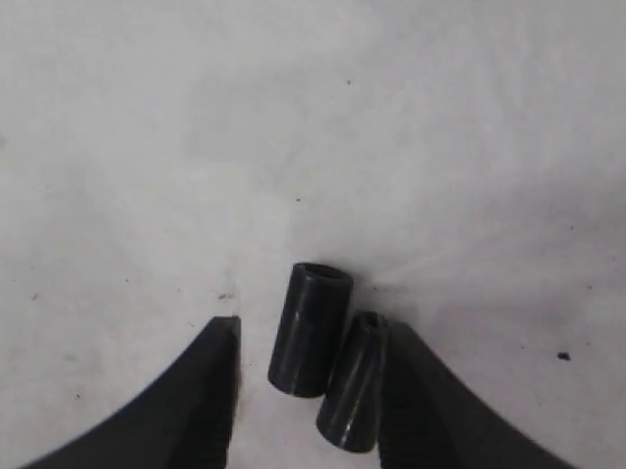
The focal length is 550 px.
Camera distance of the spot at (623, 59) in inches? Answer in a sentence. The spot at (623, 59) lies at roughly 5.5 inches from the camera.
Along the viewing direction, how far away is the spot at (513, 321) in inches? Answer in a sentence. The estimated depth of the spot at (513, 321) from the camera is 6.0 inches.
How far away does the spot at (239, 17) sit from the point where this was shot in inches? Answer in a sentence. The spot at (239, 17) lies at roughly 6.4 inches from the camera.
